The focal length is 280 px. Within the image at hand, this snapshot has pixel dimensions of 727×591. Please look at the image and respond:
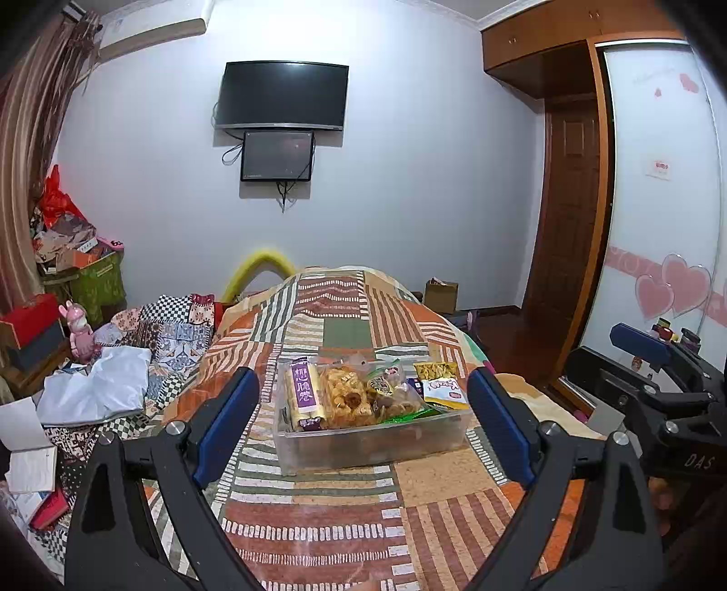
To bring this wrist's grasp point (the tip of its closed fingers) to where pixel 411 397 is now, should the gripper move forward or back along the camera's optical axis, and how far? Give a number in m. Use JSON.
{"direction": "forward", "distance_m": 0.197}

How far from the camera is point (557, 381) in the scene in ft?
4.103

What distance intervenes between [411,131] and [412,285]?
3.509ft

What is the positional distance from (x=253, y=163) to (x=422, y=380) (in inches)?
56.36

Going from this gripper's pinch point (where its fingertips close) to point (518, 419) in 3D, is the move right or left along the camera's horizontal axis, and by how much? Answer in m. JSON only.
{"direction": "right", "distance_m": 0.048}

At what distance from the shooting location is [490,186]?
1.879 m

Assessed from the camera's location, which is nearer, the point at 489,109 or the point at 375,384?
the point at 375,384

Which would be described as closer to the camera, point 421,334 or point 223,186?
point 421,334

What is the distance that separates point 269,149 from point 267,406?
4.502ft

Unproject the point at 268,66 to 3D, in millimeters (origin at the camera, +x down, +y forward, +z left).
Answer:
(-1294, 1128, 544)

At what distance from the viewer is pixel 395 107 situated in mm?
1485

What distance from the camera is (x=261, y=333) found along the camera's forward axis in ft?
2.069

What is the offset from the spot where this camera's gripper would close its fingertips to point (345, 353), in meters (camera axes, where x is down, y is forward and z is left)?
(0.090, 0.445, 0.040)

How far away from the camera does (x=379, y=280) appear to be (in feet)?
3.012

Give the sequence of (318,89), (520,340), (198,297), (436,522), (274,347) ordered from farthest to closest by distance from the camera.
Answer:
(520,340)
(318,89)
(198,297)
(274,347)
(436,522)

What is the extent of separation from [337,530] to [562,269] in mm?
2320

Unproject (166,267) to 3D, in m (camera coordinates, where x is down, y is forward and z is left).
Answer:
(-0.159, 1.406, 1.221)

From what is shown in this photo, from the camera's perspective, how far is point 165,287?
1.441 metres

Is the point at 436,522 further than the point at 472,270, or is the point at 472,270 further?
the point at 472,270

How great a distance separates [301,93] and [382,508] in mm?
1738

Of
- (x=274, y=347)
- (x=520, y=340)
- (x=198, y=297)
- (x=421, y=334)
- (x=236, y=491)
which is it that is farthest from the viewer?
(x=520, y=340)

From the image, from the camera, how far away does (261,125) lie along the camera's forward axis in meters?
1.257

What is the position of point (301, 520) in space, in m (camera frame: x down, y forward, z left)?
(0.244, 0.220, 0.067)

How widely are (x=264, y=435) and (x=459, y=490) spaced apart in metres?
0.272

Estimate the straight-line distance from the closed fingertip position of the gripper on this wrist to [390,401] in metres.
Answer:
0.206

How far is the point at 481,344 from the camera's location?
5.617ft

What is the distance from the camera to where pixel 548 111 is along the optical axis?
1679mm
